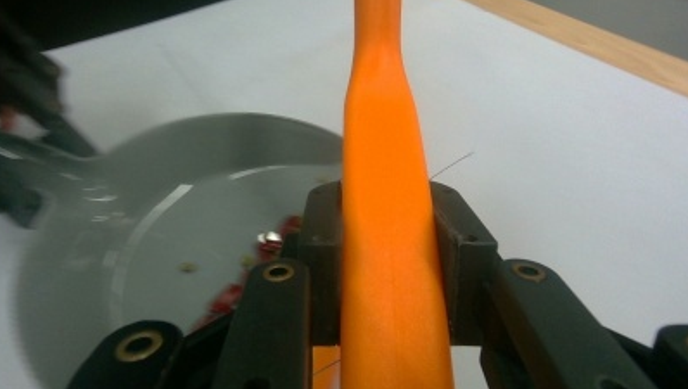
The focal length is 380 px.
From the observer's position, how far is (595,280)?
7.52 inches

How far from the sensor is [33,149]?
0.651 feet

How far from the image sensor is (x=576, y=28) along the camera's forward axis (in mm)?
396

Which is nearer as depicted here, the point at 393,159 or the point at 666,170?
the point at 393,159

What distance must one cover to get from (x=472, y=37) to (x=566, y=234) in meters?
0.221

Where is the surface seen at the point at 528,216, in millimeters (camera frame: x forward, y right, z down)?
(218, 108, 13)

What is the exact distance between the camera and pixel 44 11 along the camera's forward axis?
1.153ft

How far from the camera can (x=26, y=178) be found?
7.62 inches

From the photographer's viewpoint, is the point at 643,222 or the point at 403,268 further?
the point at 643,222

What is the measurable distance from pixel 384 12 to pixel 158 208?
177mm

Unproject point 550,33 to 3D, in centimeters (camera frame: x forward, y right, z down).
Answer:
(38.9, 21.7, -16.9)

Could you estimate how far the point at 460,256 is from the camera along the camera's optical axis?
0.075 metres

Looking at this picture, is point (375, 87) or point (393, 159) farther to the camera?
point (375, 87)

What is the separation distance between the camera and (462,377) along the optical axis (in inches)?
6.48

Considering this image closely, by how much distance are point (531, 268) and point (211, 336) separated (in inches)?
2.38

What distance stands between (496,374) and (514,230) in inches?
6.27

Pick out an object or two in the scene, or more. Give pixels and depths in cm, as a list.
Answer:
- orange handle (382, 114): 11.6 cm
- pan (152, 218): 22.6 cm

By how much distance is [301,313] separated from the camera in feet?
0.197
